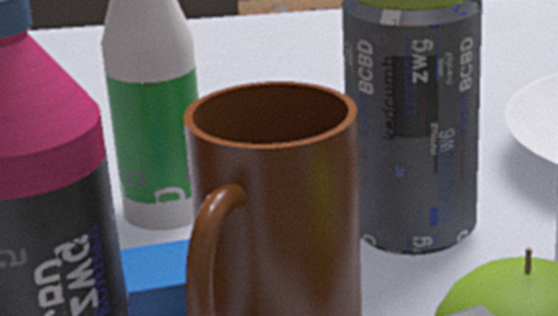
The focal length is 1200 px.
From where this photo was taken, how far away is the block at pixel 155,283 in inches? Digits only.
20.8

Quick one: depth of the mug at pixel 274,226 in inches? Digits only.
17.9

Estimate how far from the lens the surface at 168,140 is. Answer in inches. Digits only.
23.5

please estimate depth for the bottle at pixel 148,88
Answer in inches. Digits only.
23.0

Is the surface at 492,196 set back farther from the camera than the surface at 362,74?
Yes

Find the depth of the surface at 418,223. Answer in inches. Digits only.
22.2

